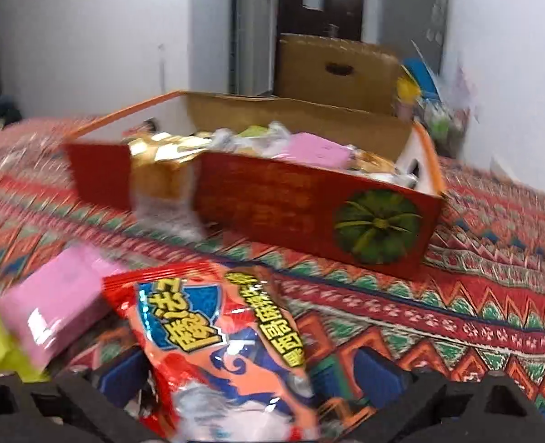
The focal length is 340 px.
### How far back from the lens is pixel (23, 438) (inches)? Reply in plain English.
Maybe 1.6 inches.

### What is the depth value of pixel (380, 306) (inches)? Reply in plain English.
8.0 inches, roughly.

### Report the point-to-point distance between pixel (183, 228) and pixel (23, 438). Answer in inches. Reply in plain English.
Roughly 8.2 inches.

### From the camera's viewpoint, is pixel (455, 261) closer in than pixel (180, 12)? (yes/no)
yes

